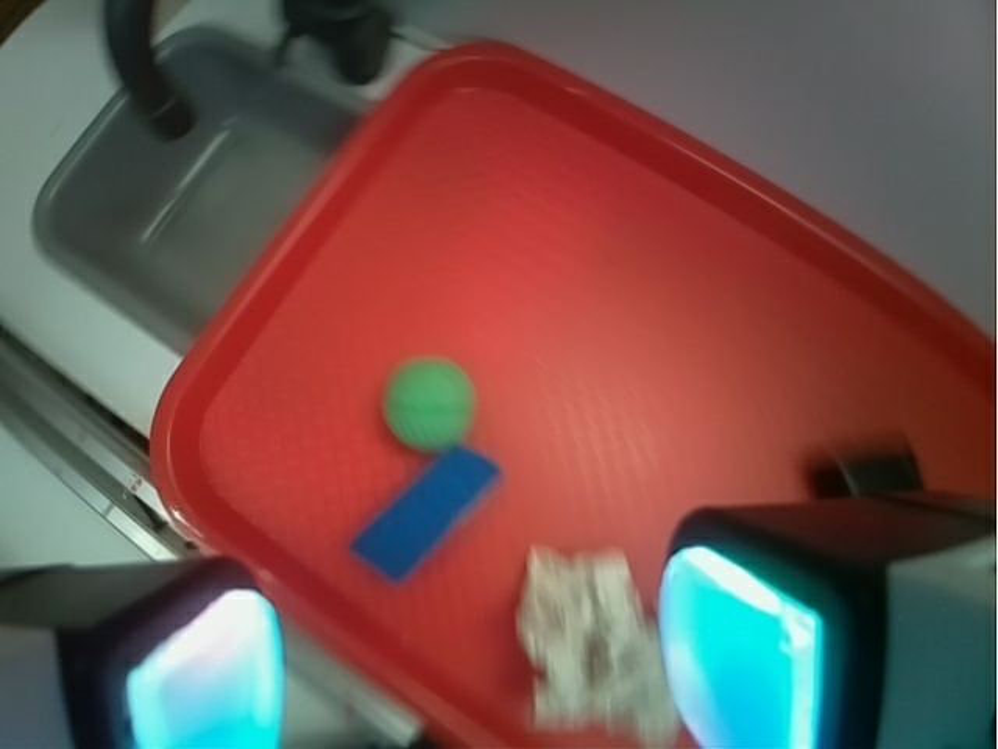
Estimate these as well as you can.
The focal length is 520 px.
> Estimate depth: the green ball @ column 431, row 394. Tell me briefly.
Roughly 21.2 centimeters from the viewpoint.
> Could a parallel gripper set to 8 centimeters close around the green ball @ column 431, row 394? Write 1 for yes and 0 for no.
1
